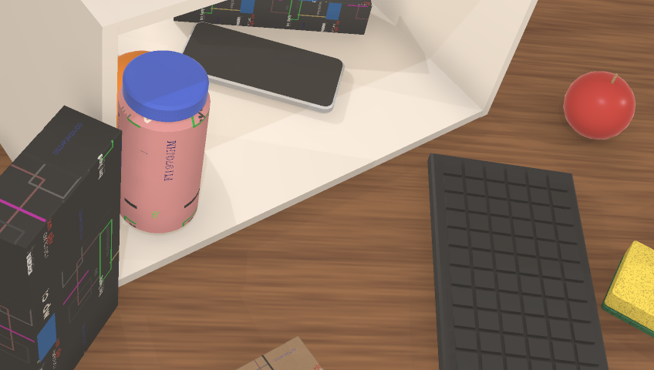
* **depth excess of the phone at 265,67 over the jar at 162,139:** 21.4 cm
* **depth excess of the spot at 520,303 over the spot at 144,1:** 22.1 cm
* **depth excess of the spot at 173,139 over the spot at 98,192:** 8.8 cm
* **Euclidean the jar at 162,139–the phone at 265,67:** 23.4 cm
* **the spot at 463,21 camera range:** 85.4 cm
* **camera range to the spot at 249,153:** 79.1 cm
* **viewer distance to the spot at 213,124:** 80.5 cm
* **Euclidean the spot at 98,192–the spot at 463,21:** 42.6 cm
